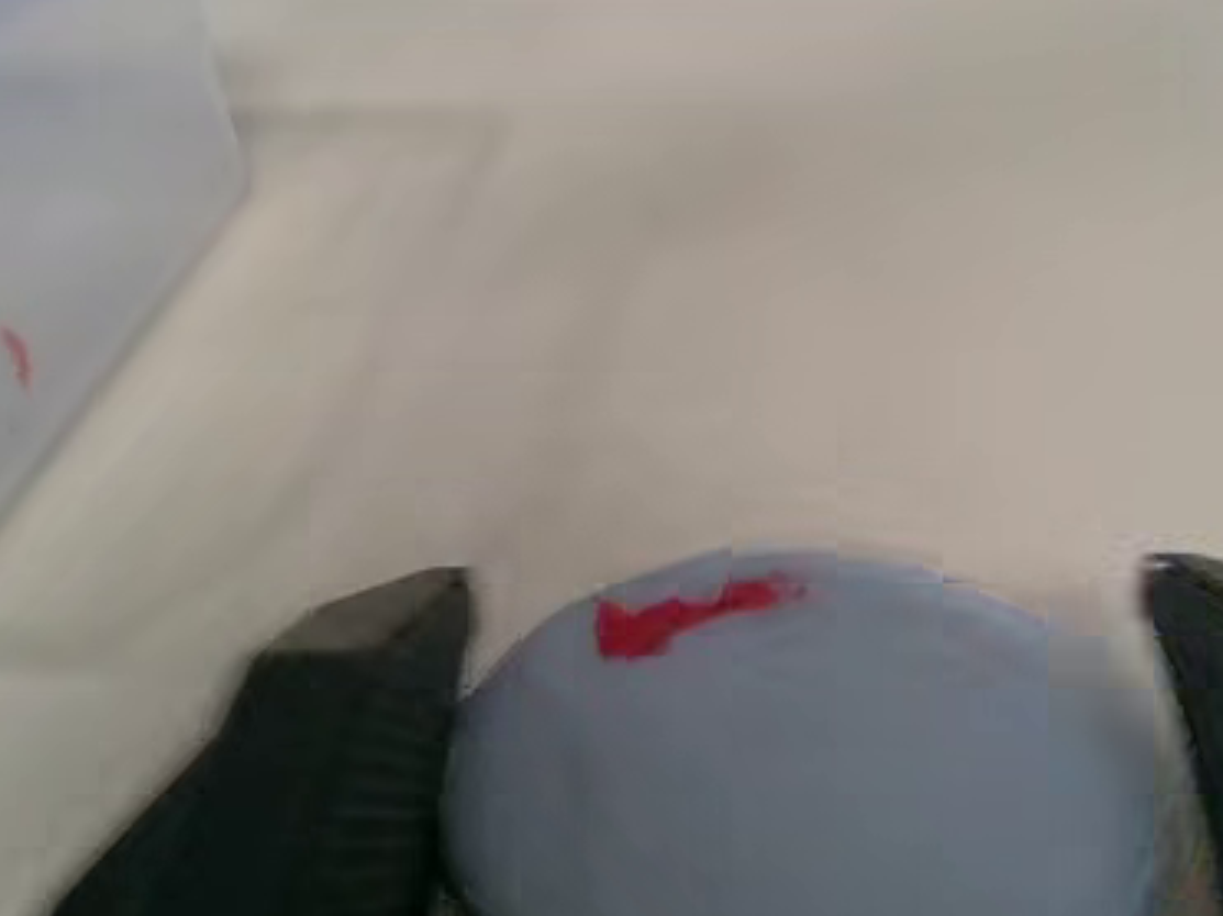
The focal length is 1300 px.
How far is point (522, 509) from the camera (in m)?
0.15
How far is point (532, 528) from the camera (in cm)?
14.4
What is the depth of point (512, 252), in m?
0.18
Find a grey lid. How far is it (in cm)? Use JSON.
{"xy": [799, 845], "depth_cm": 8.1}
